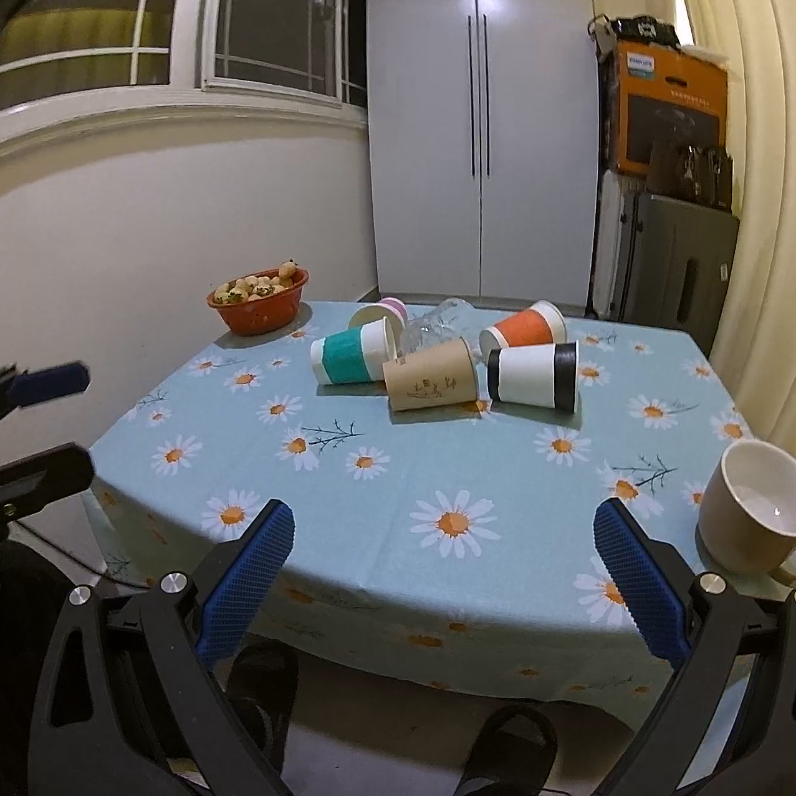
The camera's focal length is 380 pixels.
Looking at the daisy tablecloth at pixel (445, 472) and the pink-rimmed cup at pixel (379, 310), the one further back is the pink-rimmed cup.
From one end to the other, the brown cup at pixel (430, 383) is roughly 3 inches.
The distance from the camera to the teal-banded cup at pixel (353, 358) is 16 inches.
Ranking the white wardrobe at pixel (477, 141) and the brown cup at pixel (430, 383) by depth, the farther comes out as the white wardrobe.
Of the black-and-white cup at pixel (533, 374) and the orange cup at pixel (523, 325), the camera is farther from the orange cup.
